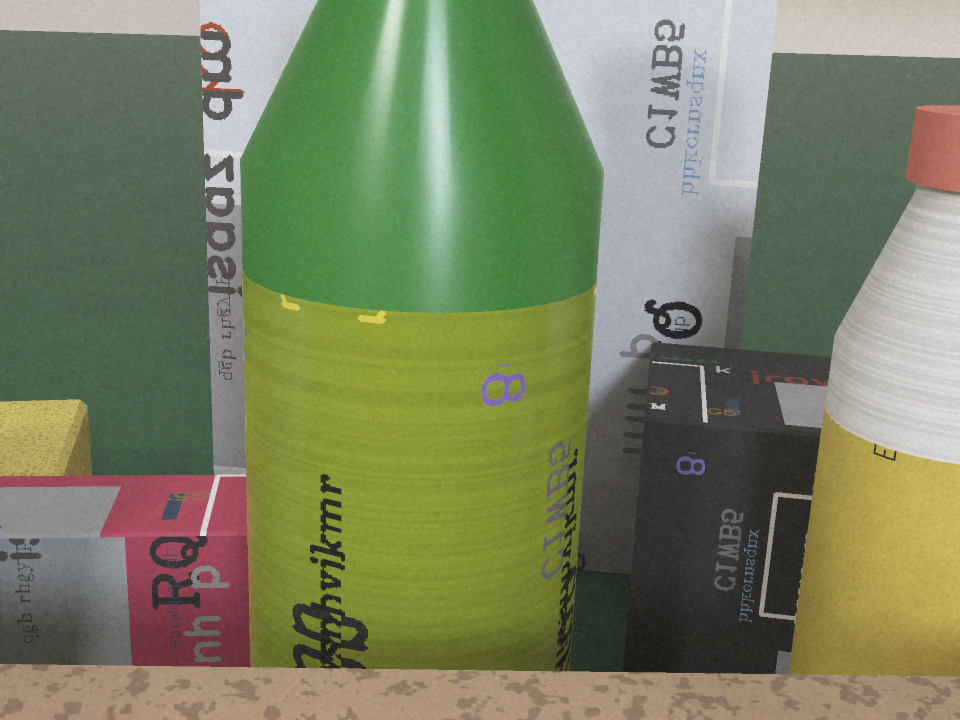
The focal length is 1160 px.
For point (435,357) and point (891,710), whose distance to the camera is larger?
point (435,357)
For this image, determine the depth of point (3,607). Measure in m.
approx. 0.263 m
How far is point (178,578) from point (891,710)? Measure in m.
approx. 0.167 m
